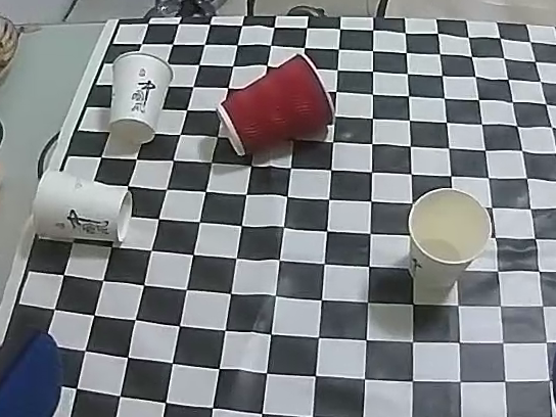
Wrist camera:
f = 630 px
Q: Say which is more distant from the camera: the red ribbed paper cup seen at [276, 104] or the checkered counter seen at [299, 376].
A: The red ribbed paper cup
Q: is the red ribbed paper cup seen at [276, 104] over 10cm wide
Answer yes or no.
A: No
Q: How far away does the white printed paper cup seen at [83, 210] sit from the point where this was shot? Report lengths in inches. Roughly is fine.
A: ~24in
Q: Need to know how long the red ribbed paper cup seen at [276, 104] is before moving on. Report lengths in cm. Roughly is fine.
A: ~12cm
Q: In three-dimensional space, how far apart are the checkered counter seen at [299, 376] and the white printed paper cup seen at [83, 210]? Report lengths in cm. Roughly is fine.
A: ~27cm
